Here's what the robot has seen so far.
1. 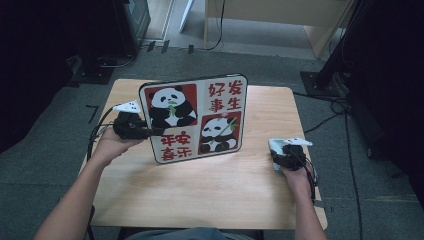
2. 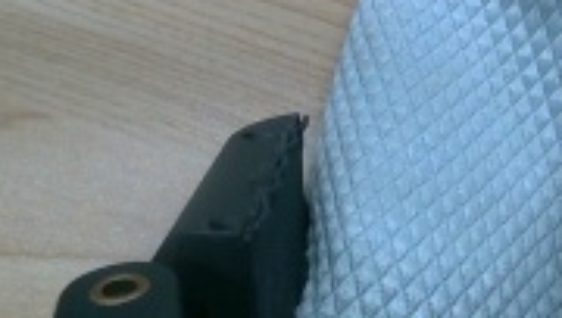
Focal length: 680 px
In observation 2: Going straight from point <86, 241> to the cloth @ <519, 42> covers 3.0 in.
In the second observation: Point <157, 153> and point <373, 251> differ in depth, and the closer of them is point <373, 251>.
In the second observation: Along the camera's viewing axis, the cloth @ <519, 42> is 3.6 in out.
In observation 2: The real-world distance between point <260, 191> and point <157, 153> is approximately 2.0 in.
